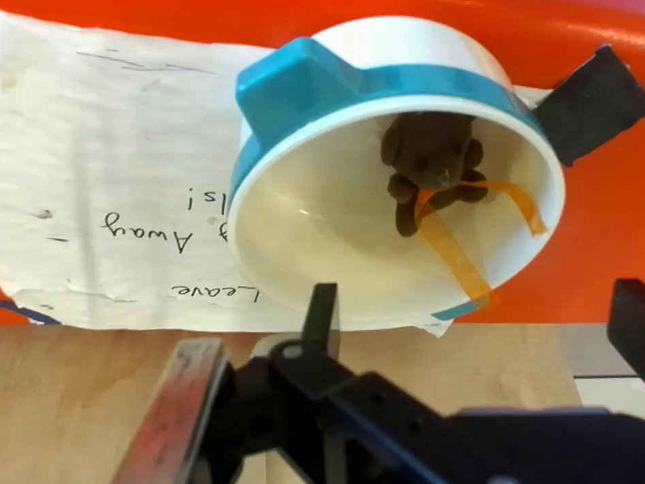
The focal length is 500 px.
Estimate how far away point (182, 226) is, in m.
0.259
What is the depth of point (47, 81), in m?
0.189
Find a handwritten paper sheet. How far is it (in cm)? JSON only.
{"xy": [97, 118], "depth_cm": 20.3}
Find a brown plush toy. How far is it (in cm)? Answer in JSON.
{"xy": [431, 149], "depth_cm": 19.5}
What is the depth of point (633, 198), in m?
0.285
